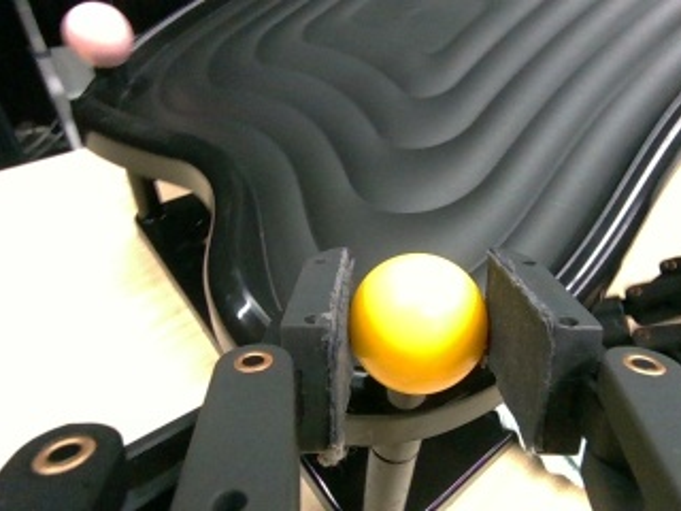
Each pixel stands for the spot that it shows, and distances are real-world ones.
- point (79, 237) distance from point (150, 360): 13.0 centimetres.
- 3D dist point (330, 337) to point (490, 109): 14.0 centimetres.
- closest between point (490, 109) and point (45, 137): Point (490, 109).
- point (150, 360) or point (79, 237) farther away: Point (79, 237).
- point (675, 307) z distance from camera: 20.0 centimetres.
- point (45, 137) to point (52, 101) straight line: 25.9 centimetres.
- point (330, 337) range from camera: 7.5 centimetres.
